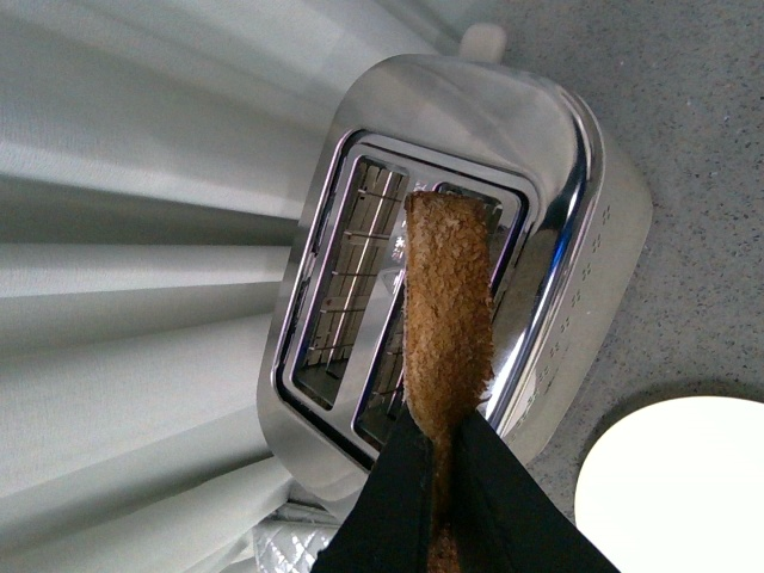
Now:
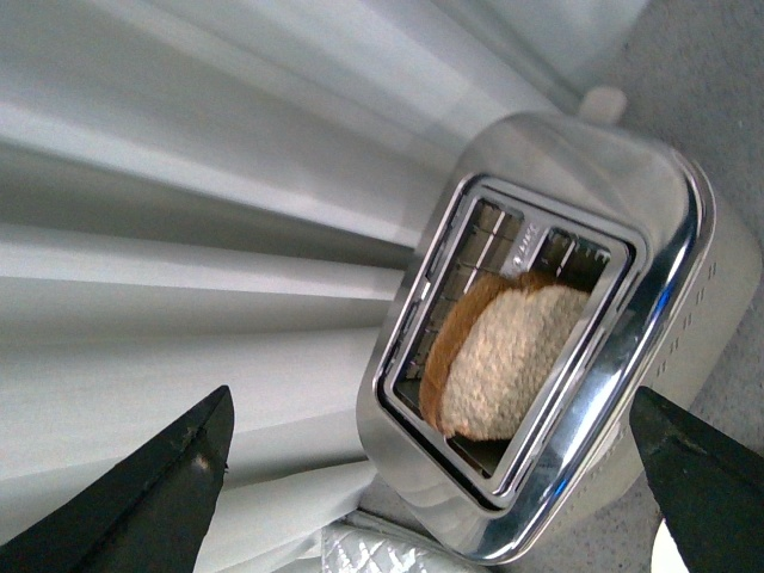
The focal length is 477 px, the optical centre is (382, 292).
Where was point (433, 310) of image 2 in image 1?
[329, 288]
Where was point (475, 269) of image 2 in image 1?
[368, 237]
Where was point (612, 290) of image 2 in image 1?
[509, 245]
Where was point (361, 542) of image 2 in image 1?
[293, 536]
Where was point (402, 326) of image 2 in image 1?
[295, 308]
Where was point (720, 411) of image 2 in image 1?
[625, 353]
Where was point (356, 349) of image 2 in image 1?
[253, 338]
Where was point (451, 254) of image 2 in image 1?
[337, 223]
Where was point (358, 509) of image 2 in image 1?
[288, 501]
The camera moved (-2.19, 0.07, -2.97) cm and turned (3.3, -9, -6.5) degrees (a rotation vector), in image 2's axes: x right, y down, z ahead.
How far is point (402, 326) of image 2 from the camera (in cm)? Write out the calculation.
In image 1: (295, 308)
Lens distortion: small
With the camera's turn undone = (295, 308) rotated by (-3.3, 9, 6.5) degrees = (368, 329)
Shift in x = 368 - 402 = -34 px
Pixels from centre = 368 - 382 = -14 px
Depth = (focal length · move right - pixels from centre · move ahead) / shift = (477 · (-2.19) - (-14) · (-2.97)) / (-34) = (-1044.63 - 41.58) / (-34) = -1086.21 / (-34) = 31.9 cm
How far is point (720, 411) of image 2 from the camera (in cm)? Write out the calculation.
In image 1: (625, 353)
Lens distortion: small
With the camera's turn undone = (625, 353) rotated by (-3.3, 9, 6.5) degrees = (720, 424)
Shift in y = 424 - 411 = 13 px
Pixels from centre = 424 - 292 = 132 px
Depth = (focal length · move down - pixels from centre · move ahead) / shift = (477 · 0.07 - 132 · (-2.97)) / 13 = (33.39 - (-392.04)) / 13 = 425.43 / 13 = 32.7 cm
